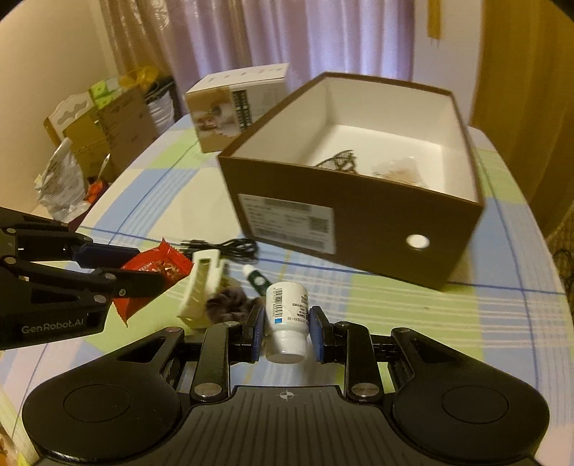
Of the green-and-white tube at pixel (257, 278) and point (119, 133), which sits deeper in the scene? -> Point (119, 133)
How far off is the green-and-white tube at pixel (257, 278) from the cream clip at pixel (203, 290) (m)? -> 0.057 meters
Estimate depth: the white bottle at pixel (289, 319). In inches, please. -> 5.2 inches
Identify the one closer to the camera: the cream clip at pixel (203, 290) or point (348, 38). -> The cream clip at pixel (203, 290)
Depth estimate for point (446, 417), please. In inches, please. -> 1.7 inches
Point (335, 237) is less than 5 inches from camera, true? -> No
